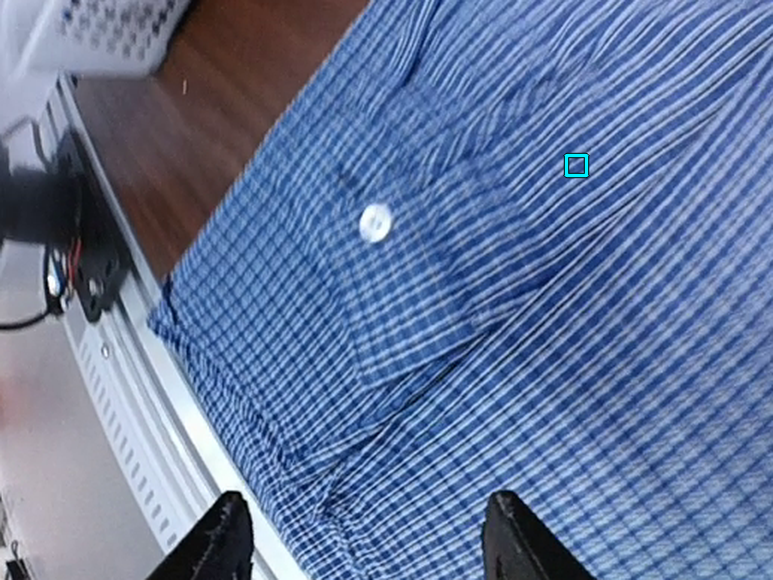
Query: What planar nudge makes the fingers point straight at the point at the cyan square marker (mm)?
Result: 68mm right / 51mm up
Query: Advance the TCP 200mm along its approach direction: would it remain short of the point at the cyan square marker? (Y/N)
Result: N
